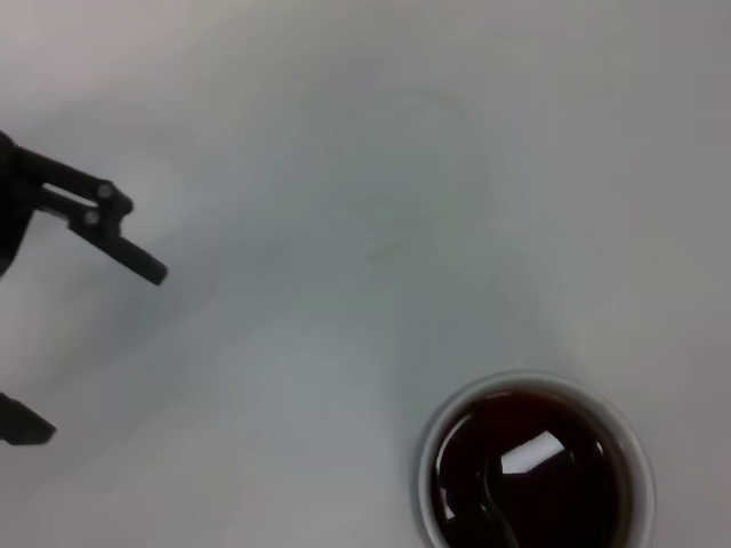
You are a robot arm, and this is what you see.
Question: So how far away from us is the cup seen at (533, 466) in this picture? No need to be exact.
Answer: 32 centimeters

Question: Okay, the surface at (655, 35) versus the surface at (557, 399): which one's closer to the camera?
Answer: the surface at (557, 399)

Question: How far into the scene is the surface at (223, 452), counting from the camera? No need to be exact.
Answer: 34 centimeters

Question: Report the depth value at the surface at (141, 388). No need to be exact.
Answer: 36 centimeters

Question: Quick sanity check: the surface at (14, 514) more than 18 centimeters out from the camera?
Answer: yes

